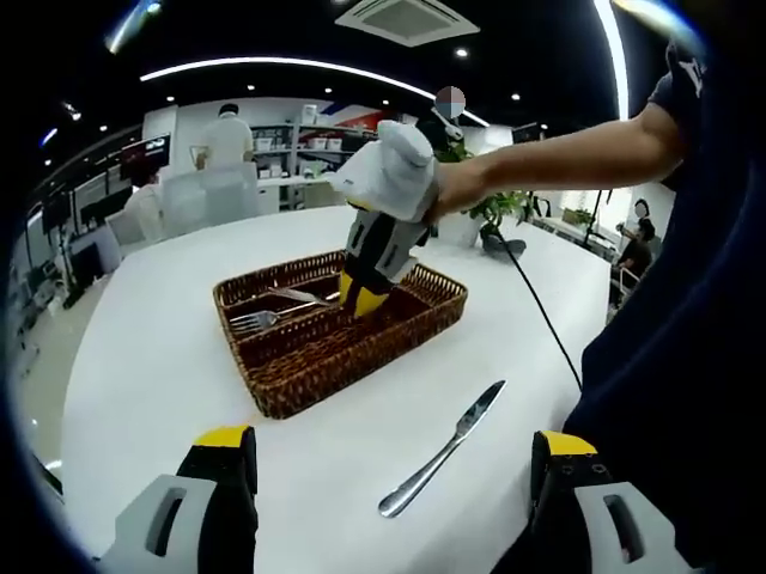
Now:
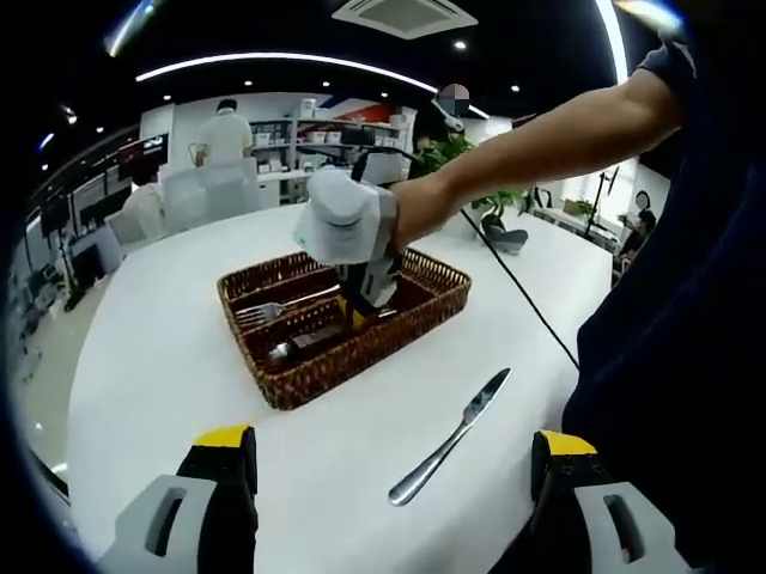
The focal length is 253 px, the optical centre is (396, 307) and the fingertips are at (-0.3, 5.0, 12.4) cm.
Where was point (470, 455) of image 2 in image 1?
[466, 463]
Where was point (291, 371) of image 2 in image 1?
[283, 381]
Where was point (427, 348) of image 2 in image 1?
[422, 359]
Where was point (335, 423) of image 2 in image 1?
[328, 433]
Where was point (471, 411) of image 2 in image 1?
[464, 424]
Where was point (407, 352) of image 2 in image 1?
[401, 363]
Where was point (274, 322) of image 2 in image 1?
[268, 331]
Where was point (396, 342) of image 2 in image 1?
[390, 353]
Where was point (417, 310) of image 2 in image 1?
[412, 321]
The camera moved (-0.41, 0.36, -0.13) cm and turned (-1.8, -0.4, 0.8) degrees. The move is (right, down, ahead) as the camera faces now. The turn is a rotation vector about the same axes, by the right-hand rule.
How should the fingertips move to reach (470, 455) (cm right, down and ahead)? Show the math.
Same point in image 1: (466, 463)
Lens distortion: too large to triangulate
Depth by eye ~ 20.8 cm
Right of the camera ~ 7.2 cm
Down from the camera ~ 14.3 cm
From the fingertips = (right, down, depth) - fingertips = (7.2, 14.3, 20.8) - (-0.3, 5.0, 12.4) = (7.5, 9.3, 8.4) cm
Would the fingertips close on that exact spot? no
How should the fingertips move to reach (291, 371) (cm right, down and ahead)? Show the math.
Same point in image 1: (283, 381)
Lens distortion: small
With the camera's turn undone = (283, 381) rotated by (1.8, 0.4, -0.8) degrees = (287, 374)
Disparity in x = 287 - 291 = -4 px, too small to triangulate
Depth by eye ~ 20.8 cm
Right of the camera ~ -9.5 cm
Down from the camera ~ 5.7 cm
From the fingertips = (right, down, depth) - fingertips = (-9.5, 5.7, 20.8) - (-0.3, 5.0, 12.4) = (-9.2, 0.7, 8.4) cm
Would the fingertips close on that exact spot? no
